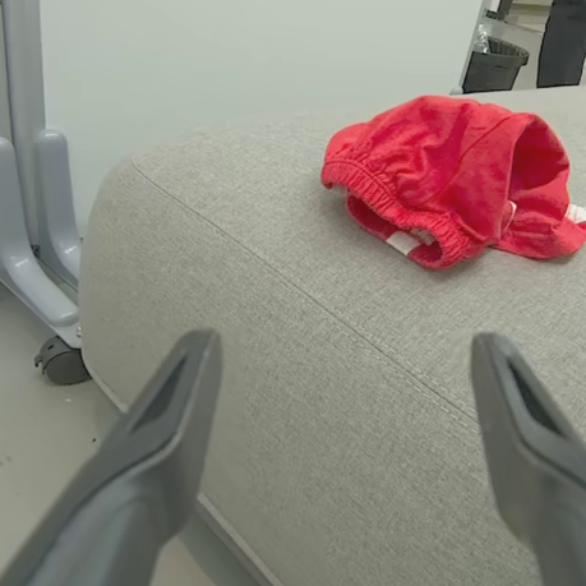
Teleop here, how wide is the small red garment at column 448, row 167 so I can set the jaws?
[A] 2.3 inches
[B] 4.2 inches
B
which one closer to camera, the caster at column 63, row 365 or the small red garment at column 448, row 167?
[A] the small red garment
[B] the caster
A
